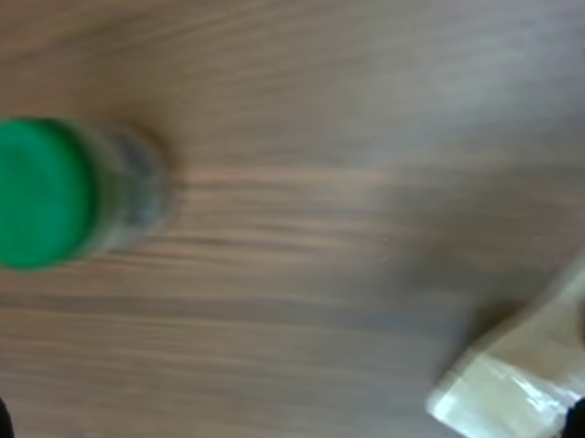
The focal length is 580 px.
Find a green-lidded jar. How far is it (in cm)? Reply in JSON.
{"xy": [63, 181], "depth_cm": 23.6}
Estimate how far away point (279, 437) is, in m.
0.316
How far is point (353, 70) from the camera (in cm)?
27.8
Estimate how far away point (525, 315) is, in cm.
26.7
